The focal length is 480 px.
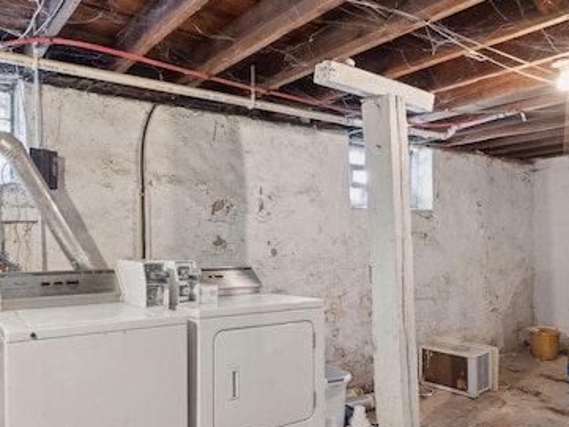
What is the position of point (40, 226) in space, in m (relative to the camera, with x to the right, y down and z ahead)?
(-1.34, 0.07, 2.52)

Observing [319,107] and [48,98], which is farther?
[319,107]

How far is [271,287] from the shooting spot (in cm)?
338

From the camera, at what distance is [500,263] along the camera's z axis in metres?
5.13

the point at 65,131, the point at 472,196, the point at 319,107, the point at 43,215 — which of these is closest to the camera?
the point at 43,215

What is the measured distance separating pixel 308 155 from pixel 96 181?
5.27 feet

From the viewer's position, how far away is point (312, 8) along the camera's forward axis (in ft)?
6.64

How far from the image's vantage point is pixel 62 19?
205 centimetres

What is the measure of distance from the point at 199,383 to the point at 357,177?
2.58 metres

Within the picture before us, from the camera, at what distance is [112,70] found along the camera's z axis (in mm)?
2660

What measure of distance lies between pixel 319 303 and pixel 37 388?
1.34m

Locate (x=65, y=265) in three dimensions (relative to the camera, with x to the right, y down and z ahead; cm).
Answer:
(-124, 29, 258)

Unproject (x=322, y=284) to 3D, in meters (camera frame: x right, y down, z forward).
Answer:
(0.28, 0.55, 3.66)

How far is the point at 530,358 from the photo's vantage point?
498 cm

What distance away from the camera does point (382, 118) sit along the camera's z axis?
2662 mm

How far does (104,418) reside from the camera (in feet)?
5.64

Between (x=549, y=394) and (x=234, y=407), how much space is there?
299 cm

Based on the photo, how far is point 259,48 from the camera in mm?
2328

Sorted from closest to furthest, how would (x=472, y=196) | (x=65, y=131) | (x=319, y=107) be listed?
(x=65, y=131), (x=319, y=107), (x=472, y=196)

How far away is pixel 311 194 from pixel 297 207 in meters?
0.17

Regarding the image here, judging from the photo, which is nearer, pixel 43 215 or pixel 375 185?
pixel 43 215

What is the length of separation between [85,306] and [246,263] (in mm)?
1301
